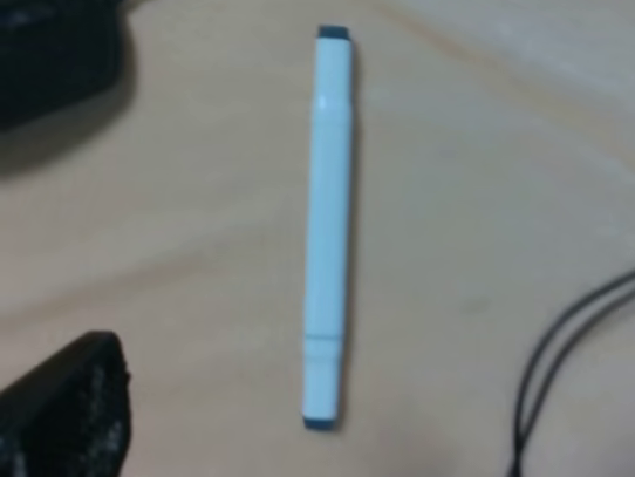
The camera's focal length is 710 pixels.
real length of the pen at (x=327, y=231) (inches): 6
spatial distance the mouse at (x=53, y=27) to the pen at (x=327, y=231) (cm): 12
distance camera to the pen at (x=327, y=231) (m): 0.27
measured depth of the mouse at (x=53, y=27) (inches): 10
